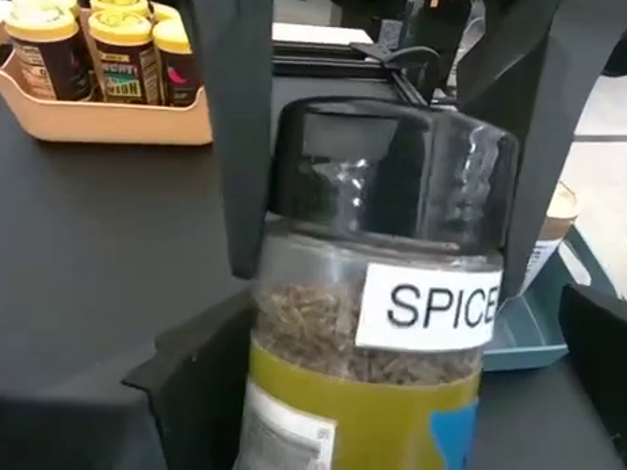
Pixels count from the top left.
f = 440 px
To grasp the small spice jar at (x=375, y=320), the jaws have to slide left.
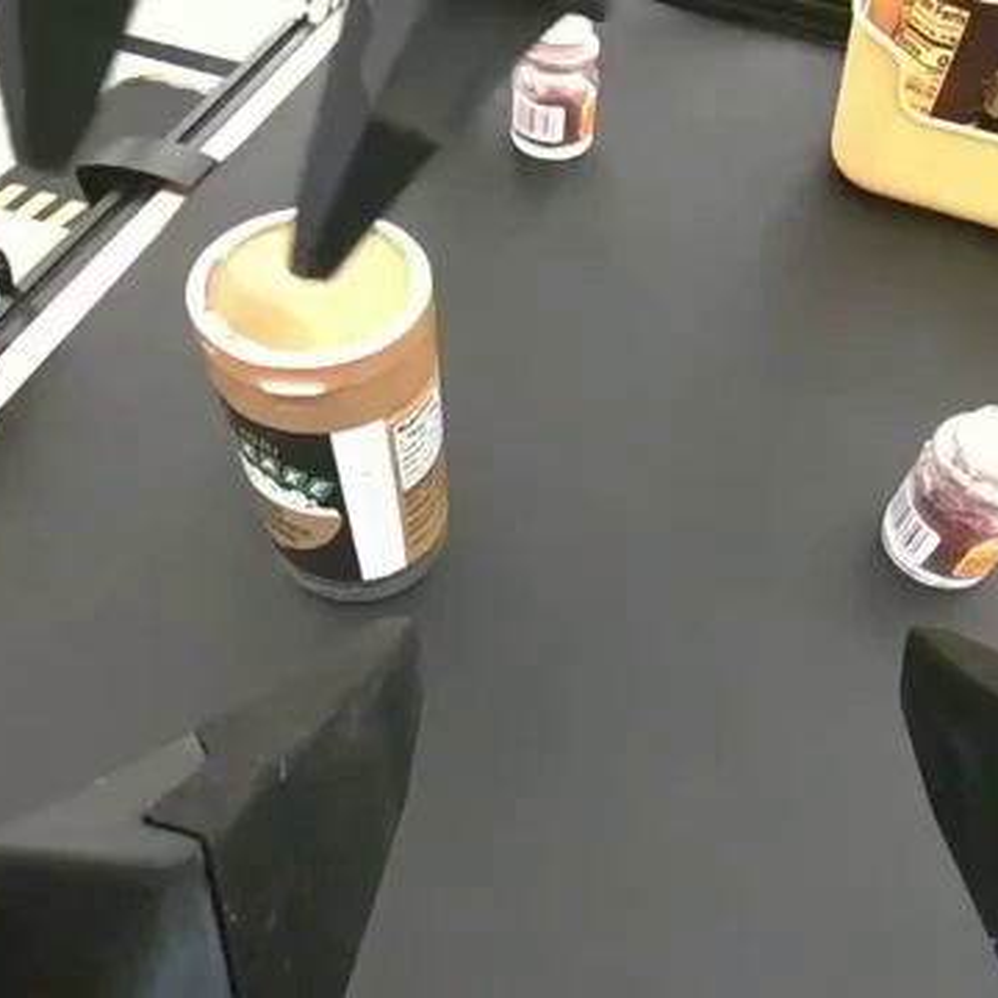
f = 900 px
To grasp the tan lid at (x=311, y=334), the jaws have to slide left.
